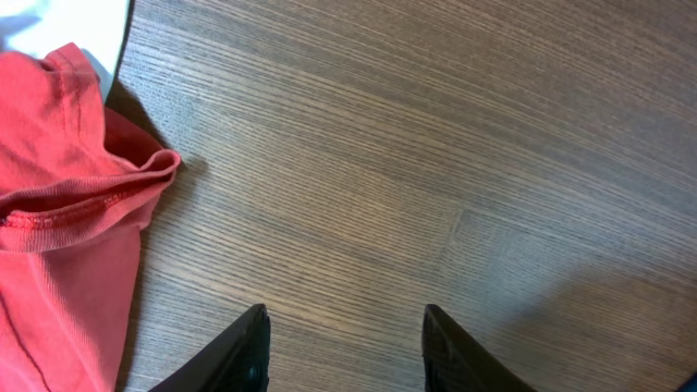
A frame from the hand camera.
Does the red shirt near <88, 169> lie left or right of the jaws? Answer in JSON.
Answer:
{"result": "left"}
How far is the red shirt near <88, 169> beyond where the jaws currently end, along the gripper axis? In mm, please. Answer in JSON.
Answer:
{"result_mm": 96}
